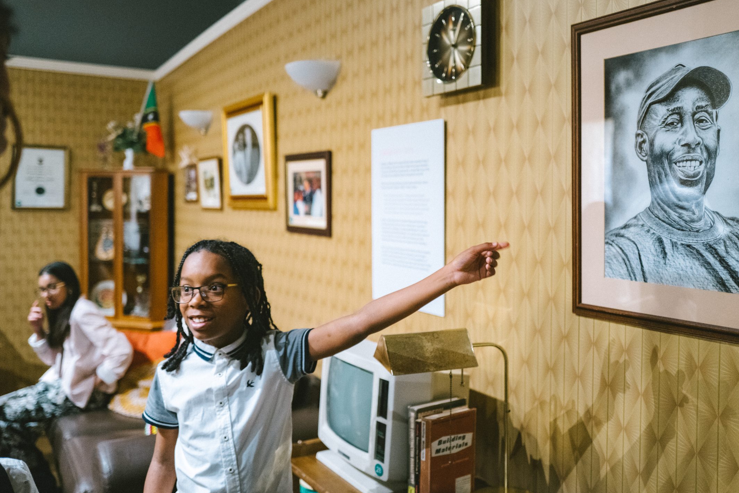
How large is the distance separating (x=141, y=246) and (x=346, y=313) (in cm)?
304

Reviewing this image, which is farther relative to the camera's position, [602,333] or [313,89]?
[313,89]

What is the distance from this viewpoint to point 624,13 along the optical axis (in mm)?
1483

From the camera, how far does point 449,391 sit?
193 cm

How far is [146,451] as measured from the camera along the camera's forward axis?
241 cm

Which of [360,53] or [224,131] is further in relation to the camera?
[224,131]

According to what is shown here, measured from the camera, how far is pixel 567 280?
171cm

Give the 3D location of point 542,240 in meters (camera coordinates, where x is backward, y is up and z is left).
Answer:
(-1.78, 0.02, -0.53)

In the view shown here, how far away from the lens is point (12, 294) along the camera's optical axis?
17.0 ft

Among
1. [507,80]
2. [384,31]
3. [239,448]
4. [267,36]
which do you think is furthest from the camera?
[267,36]

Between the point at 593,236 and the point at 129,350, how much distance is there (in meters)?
2.66

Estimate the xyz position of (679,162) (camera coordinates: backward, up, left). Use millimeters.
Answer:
(-1392, 204, -751)

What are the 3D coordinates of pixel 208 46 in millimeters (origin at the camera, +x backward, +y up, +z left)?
(-4394, 1497, 1206)

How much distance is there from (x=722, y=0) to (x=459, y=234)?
1.07 m

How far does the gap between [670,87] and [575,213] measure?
41 cm

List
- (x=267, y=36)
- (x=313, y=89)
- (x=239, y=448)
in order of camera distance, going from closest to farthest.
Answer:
(x=239, y=448), (x=313, y=89), (x=267, y=36)

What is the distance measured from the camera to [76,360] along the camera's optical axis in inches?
126

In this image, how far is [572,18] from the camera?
164cm

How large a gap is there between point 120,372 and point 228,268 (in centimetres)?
213

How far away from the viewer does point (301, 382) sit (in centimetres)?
288

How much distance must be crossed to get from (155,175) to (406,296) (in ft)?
14.3

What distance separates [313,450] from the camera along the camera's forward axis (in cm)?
217

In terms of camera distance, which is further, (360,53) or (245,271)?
(360,53)
